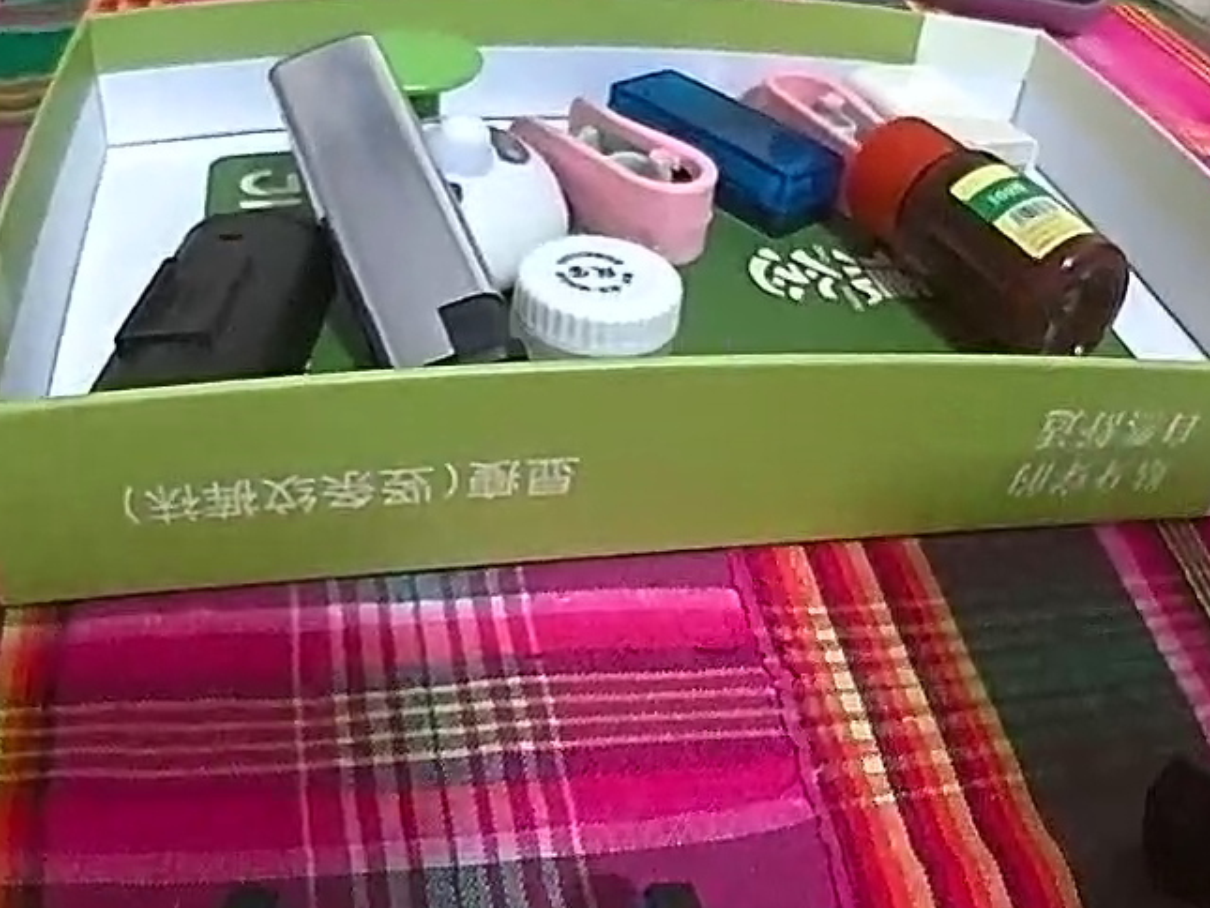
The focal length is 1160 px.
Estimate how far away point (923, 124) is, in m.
0.20
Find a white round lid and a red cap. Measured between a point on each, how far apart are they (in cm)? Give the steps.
White round lid: at (593, 297), depth ≈ 17.2 cm
Red cap: at (905, 145), depth ≈ 20.2 cm
Offset in the image plane ≈ 8.0 cm
Depth offset = 20.2 - 17.2 = 3.0 cm
Straight-line distance = √(offset in the image plane² + depth offset²) = √(8.0² + 3.0²) = 8.5 cm
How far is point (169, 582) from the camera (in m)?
0.16
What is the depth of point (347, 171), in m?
0.19
